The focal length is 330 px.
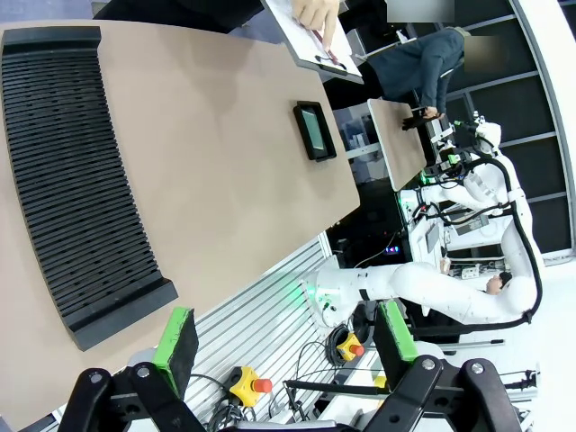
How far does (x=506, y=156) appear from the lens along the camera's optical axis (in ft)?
12.770

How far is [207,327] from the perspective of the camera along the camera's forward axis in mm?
740

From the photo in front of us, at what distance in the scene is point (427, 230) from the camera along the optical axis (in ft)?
7.678

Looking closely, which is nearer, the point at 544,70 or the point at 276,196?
the point at 276,196

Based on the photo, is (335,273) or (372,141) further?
(372,141)

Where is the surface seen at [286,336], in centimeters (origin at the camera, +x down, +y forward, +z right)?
(35.4, 96.2, -0.3)

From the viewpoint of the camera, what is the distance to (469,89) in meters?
3.860

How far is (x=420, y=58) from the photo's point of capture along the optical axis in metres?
1.808

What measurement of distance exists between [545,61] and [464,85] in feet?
4.305

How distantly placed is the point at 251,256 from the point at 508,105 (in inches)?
181.22

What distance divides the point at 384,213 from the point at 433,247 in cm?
64.9

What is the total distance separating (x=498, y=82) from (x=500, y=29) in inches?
30.99

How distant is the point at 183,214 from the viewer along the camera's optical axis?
57.2 cm

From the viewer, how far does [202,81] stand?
656 millimetres

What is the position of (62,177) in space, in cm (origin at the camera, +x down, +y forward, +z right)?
(-6.1, 38.1, -31.7)

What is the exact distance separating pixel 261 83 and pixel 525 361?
3914 millimetres

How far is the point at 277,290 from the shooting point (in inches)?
37.99

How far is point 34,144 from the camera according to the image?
349mm

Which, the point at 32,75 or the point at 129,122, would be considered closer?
the point at 32,75

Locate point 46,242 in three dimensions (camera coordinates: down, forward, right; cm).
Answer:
(2.9, 35.1, -32.1)

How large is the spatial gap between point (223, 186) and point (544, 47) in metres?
4.736

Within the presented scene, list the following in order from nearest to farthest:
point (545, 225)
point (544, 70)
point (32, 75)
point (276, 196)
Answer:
1. point (32, 75)
2. point (276, 196)
3. point (544, 70)
4. point (545, 225)

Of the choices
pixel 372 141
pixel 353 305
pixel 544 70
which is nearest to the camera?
pixel 353 305
